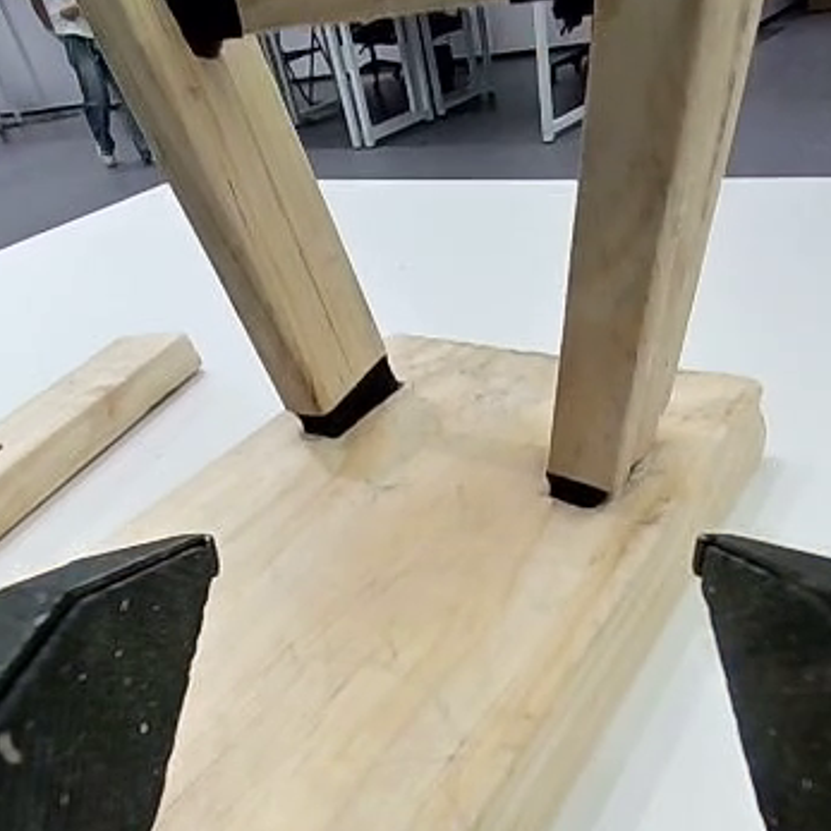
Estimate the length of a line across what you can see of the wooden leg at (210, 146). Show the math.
Physical size ≈ 3.8 cm
Endpoints: (165, 169), (283, 110)
Size in pixels = sqrt((283 - 165)^2 + (169 - 110)^2) = 132 px
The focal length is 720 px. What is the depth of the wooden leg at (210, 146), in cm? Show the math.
Depth = focal length * physical size / size in pixels = 720 * 3.8 / 132 = 20.7 cm
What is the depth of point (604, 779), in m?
0.157
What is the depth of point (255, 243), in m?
0.207
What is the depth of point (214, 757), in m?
0.146
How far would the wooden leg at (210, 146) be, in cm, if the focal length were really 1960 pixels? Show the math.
Depth = focal length * physical size / size in pixels = 1960 * 3.8 / 132 = 56.4 cm
